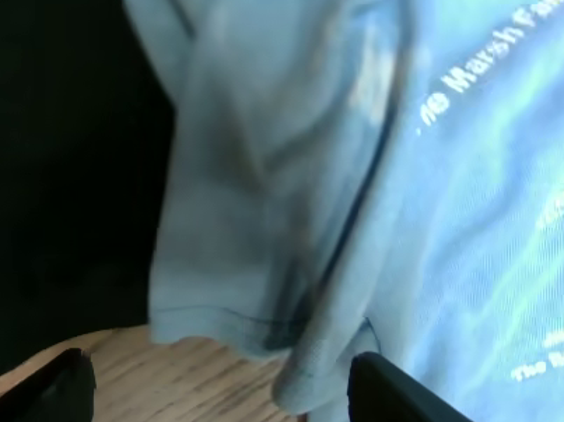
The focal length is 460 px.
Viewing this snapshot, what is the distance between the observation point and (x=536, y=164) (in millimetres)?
137

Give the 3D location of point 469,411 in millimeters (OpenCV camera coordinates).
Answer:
(66, 72, 172)

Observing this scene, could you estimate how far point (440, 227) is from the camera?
133mm

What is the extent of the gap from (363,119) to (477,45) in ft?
0.15

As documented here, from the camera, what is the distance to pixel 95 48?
119 millimetres

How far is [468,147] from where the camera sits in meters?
0.13

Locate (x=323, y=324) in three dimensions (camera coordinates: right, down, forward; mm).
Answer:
(10, 29, 117)

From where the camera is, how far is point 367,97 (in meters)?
0.11

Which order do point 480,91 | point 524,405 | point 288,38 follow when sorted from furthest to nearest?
point 524,405 > point 480,91 > point 288,38

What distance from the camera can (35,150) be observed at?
4.65 inches

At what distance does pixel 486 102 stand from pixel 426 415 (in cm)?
9.1

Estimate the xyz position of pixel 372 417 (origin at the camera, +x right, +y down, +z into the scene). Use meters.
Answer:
(0.016, 0.038, 0.085)

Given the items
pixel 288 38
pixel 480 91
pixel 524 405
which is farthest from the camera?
pixel 524 405

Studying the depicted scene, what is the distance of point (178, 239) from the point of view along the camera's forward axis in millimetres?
121

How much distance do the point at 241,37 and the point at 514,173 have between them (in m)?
0.09

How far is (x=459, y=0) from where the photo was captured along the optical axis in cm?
13.1

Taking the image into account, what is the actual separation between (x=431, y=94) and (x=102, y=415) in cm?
13.9

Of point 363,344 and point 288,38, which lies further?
point 363,344

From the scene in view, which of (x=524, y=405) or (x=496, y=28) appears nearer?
(x=496, y=28)

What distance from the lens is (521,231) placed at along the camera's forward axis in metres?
0.14

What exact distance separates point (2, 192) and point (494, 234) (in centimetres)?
14.2

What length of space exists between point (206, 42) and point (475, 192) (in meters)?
0.08
